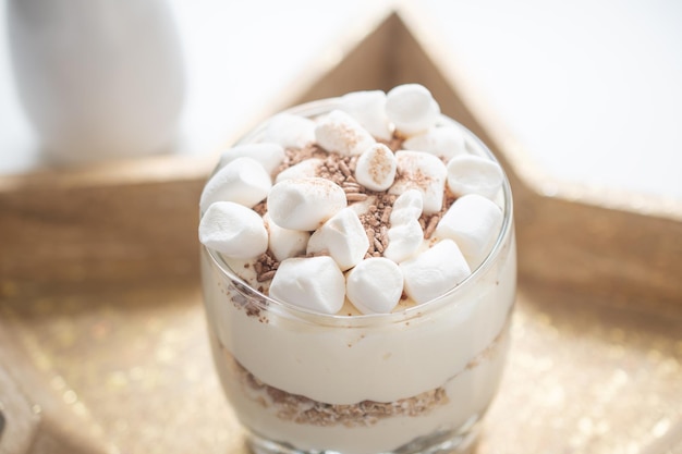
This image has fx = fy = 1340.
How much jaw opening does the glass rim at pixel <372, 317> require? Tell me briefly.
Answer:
About 6.7cm, judging by the image.
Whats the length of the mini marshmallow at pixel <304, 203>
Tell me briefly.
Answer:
1.7cm.
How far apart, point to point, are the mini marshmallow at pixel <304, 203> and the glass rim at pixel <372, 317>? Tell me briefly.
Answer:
That's roughly 2.9cm.
